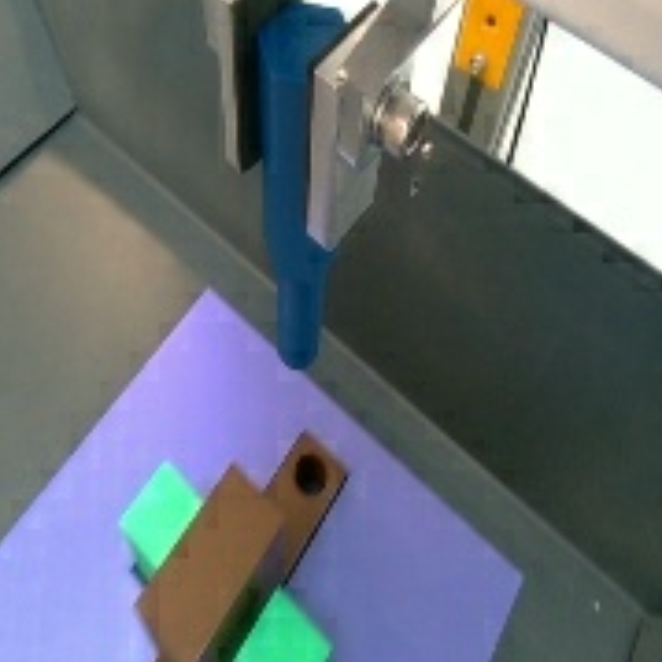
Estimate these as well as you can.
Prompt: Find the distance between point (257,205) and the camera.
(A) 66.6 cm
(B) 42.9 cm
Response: B

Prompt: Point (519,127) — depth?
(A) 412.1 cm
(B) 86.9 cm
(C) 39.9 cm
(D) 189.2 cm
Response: C

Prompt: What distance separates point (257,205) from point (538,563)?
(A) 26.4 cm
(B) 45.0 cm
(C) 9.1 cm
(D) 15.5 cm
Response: A

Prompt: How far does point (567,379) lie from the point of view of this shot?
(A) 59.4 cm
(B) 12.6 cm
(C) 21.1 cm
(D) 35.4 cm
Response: D

